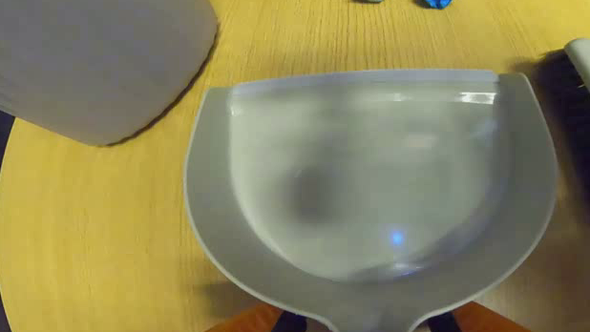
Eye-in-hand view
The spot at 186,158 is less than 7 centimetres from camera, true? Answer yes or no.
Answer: no
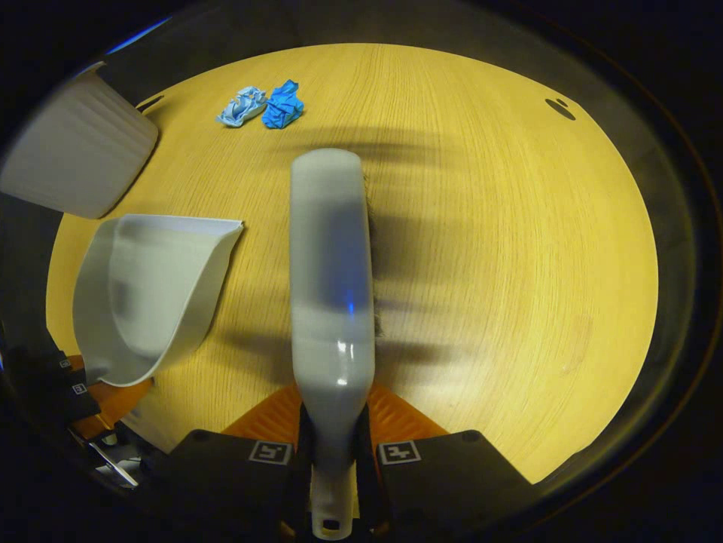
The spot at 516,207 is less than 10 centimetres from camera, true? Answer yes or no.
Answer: no
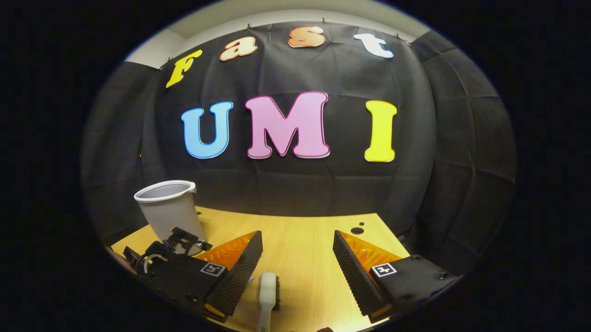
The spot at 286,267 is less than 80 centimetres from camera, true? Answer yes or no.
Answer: yes
